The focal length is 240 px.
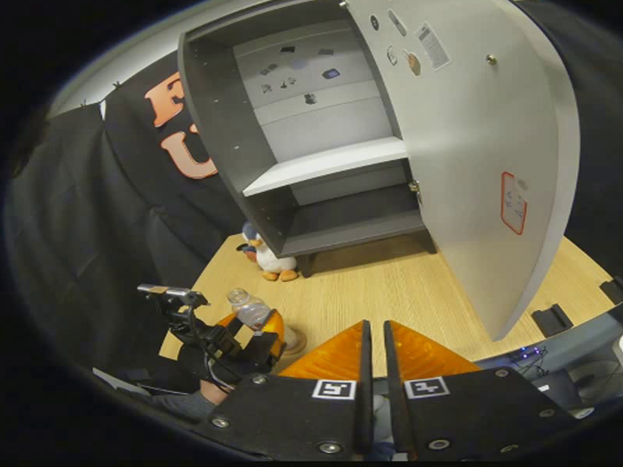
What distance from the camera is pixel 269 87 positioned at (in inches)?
24.26

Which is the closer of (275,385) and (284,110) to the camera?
(275,385)

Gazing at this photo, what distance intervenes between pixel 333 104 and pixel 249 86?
30.6cm

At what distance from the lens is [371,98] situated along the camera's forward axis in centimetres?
64.1

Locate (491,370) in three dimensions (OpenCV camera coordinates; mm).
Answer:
(63, 60, 53)

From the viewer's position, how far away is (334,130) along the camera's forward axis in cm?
72.7

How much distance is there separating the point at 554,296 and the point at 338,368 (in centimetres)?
53.7

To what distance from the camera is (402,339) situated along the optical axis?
109 mm

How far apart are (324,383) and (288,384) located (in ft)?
0.045

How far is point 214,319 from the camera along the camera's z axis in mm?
636

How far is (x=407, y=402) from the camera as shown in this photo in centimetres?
5.2

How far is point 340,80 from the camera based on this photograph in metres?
0.601

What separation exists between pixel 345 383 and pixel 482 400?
0.050m

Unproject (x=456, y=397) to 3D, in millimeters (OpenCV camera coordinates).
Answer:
(42, 62, 46)

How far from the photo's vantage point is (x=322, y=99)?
2.141ft

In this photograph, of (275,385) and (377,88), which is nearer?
(275,385)

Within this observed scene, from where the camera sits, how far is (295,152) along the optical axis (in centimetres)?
78.0

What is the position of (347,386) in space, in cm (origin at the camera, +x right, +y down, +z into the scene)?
(0.9, 6.2, 6.6)

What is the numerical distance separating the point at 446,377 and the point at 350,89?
32.41 inches

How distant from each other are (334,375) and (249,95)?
2.737 ft
